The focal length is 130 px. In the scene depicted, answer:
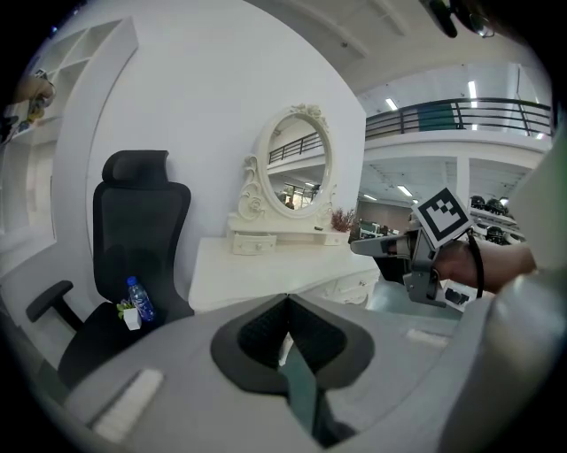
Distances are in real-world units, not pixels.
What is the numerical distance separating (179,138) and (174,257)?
1.795 feet

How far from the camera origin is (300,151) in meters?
0.74

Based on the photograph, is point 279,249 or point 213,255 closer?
point 213,255

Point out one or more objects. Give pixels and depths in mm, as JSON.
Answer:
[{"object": "table", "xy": [257, 265], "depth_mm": 433}]

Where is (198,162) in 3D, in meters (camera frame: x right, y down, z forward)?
(-0.413, -0.312, 0.537)

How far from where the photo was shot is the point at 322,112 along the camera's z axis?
68.5 cm

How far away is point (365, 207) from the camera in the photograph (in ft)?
16.19

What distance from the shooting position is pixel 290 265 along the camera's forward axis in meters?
0.47

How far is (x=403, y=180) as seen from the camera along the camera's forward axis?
301.0cm

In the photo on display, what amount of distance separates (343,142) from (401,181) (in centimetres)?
390.3

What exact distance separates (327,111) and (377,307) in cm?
205.3

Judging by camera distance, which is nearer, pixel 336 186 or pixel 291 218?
pixel 291 218

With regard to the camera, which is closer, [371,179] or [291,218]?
[291,218]

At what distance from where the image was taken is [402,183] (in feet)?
10.57

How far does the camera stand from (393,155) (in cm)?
204.5

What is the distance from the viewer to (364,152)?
2.63 meters

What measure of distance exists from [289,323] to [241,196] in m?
0.58

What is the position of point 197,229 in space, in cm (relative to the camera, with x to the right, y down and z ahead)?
(-43.2, 1.0, 59.4)
